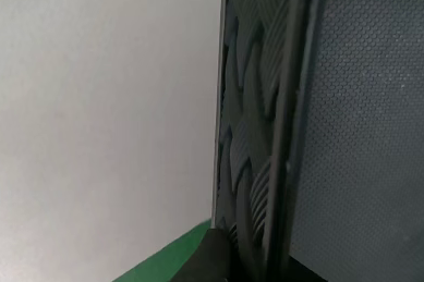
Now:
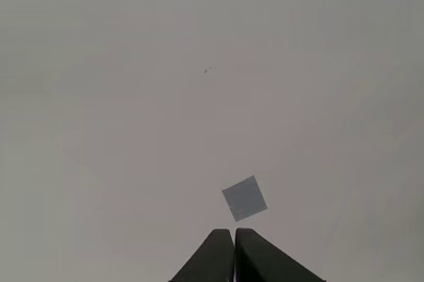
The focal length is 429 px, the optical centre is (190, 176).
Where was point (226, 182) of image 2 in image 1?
out of view
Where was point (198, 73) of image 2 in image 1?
out of view
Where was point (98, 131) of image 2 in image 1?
out of view
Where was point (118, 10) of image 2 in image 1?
out of view
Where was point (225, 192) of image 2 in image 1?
out of view
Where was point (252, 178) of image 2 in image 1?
out of view
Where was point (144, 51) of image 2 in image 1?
out of view
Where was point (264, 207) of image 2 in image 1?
out of view
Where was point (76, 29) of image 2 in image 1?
out of view
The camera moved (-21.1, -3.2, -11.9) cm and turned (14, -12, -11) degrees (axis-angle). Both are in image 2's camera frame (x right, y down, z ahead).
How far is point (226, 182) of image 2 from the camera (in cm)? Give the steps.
Match in image 1: out of view, so can't triangulate
Depth by eye ≈ 29.4 cm
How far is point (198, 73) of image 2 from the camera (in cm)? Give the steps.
Match in image 1: out of view, so can't triangulate
Depth by eye ≈ 29.6 cm
